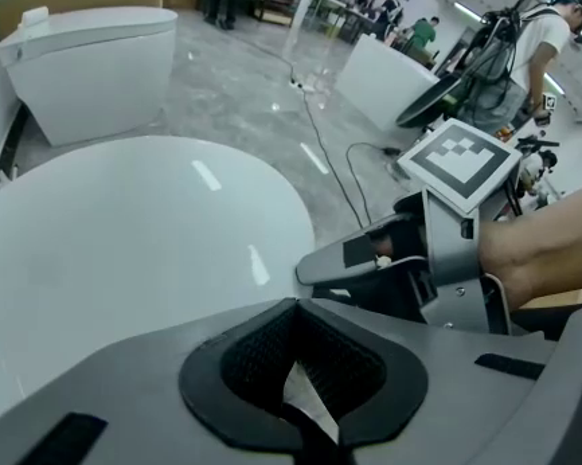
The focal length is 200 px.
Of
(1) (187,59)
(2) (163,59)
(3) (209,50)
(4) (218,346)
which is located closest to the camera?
(4) (218,346)

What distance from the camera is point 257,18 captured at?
221.1cm

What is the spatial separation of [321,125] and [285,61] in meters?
1.074

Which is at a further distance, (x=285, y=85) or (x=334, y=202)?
(x=285, y=85)

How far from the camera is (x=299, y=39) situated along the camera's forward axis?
218.4 cm

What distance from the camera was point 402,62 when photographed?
1.075 metres

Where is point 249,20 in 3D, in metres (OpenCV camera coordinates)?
(-0.651, -3.174, 2.070)

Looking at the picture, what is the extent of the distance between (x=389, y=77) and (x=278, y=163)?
1228mm

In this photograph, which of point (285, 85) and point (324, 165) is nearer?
point (324, 165)

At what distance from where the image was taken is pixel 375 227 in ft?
0.463

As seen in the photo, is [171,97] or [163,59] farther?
[171,97]

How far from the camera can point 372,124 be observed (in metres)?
1.488

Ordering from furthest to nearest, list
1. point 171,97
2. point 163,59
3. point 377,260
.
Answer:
1. point 171,97
2. point 163,59
3. point 377,260

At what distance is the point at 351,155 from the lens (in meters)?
1.159

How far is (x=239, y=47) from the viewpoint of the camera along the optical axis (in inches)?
56.72

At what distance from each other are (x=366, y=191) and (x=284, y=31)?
3112mm

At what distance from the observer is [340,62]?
2175mm

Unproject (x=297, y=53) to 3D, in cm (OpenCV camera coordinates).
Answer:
(7.9, -206.7, 181.6)

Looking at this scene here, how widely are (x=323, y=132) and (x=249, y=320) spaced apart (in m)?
1.290

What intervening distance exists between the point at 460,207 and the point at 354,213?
87.9cm

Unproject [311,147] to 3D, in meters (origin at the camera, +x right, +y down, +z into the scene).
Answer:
(0.113, -0.471, 1.057)

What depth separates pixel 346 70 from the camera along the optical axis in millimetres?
1442

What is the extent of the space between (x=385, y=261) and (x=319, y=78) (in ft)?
6.835
